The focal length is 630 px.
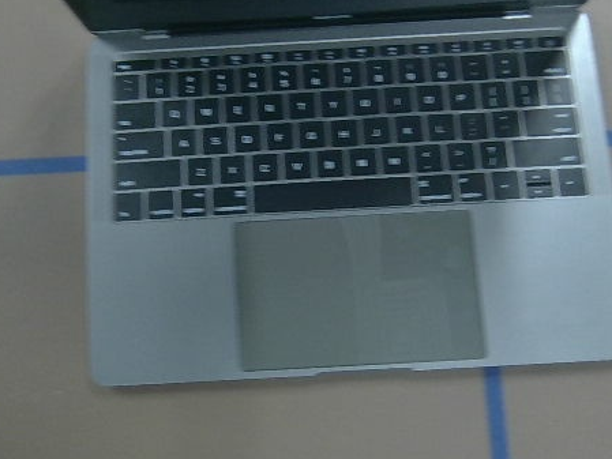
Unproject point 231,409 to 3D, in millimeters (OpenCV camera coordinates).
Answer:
(-42, 101, 352)

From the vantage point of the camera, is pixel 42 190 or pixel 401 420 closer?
pixel 401 420

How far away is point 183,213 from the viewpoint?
37.0cm

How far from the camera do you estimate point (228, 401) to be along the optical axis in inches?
13.90

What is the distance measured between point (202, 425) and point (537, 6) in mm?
318

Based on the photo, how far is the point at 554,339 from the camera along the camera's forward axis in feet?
1.144

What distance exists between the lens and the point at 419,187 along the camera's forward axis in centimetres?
36.9

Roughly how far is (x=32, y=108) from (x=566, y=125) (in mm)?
324

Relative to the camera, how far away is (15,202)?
38.3 centimetres

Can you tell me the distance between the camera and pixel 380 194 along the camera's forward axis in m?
0.369

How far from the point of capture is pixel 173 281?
36.3 cm

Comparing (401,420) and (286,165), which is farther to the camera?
(286,165)

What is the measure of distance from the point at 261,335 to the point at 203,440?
6.6 centimetres

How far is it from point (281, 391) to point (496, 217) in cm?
15.8

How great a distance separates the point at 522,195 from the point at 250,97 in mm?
171

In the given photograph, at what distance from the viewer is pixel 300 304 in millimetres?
359

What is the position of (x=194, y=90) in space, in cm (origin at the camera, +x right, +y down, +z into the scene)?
(-6.7, -8.4, 38.6)

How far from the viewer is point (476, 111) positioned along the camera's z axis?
0.379m

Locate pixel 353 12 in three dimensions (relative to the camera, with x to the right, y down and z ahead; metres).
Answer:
(0.029, -0.130, 0.387)

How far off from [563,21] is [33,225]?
0.343 metres
